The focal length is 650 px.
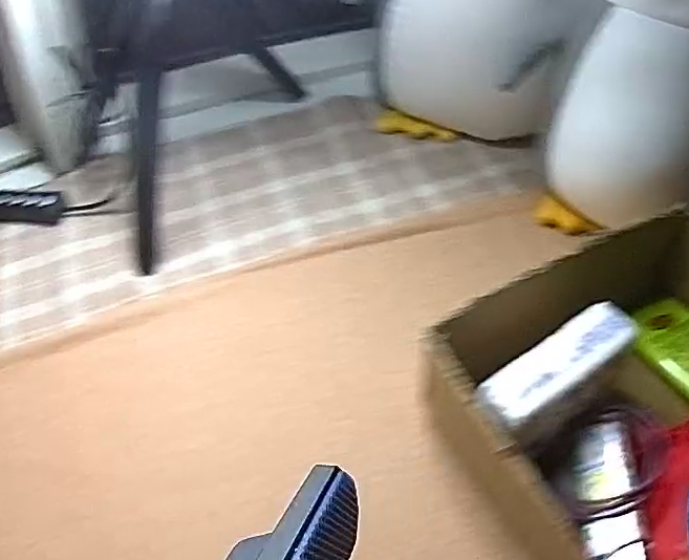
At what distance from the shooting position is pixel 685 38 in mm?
273

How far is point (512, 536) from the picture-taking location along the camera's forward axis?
0.263 meters

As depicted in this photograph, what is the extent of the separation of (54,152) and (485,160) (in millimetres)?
315

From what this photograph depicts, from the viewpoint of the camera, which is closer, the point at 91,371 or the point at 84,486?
the point at 84,486

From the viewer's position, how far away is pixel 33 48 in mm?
379

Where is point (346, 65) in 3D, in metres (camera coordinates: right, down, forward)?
(-0.004, -0.172, 0.504)

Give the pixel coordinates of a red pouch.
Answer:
(675,505)

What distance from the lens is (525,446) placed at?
0.250 meters

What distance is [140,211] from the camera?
37.2cm

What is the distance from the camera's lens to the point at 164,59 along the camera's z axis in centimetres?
34.6

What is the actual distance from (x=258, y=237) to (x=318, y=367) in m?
0.105

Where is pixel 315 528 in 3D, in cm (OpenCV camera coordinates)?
(-0.6, 3.9, 9.8)

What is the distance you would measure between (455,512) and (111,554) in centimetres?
16.3

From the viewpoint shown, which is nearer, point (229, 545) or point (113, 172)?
point (229, 545)

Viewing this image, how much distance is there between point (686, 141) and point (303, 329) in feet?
0.749

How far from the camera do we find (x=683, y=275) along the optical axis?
1.051 ft

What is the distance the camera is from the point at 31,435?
12.26 inches
